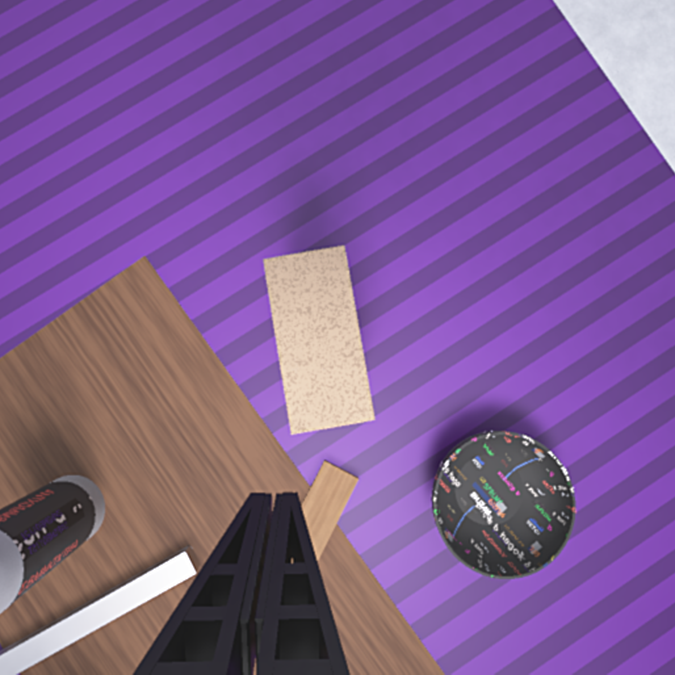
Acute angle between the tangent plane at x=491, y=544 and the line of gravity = 54 deg
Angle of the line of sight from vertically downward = 1 deg
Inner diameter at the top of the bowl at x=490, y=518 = 11.2 centimeters
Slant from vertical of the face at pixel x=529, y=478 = 62 deg
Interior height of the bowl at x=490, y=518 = 3.2 centimeters
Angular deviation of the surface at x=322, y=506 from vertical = 90 deg
